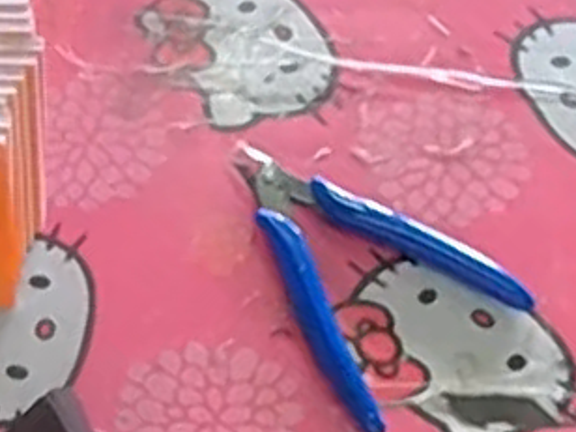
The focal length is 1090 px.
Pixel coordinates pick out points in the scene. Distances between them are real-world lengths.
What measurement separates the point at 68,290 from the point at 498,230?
0.568ft

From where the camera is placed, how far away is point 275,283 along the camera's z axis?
431 millimetres

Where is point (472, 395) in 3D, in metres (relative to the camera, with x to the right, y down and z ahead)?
(0.067, 0.067, 0.421)

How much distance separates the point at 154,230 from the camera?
1.429ft

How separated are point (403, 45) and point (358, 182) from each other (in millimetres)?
75

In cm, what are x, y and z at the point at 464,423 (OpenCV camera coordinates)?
(6.3, 7.6, 41.5)

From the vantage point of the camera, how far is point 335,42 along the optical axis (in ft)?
1.618

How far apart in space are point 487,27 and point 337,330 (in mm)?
166

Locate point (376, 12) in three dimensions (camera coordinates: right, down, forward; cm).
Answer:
(3.8, -9.1, 50.5)

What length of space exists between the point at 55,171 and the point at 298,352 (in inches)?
4.88

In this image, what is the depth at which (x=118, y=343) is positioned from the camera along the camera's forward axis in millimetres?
410

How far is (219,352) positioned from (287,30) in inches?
6.13

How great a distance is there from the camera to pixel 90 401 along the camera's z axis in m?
0.397

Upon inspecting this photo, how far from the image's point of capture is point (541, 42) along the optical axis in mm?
507

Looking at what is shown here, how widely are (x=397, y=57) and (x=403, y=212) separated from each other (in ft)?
0.253

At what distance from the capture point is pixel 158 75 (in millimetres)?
472

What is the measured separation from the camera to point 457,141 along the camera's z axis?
0.476 meters

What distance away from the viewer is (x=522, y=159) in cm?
47.6
